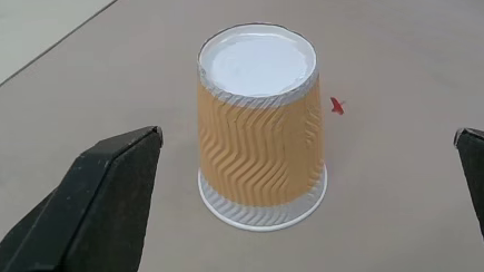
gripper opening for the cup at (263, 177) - 5.6 cm.
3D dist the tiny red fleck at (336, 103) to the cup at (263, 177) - 9.8 cm.
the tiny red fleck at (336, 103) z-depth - 28.1 cm.
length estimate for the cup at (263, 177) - 10.1 cm.
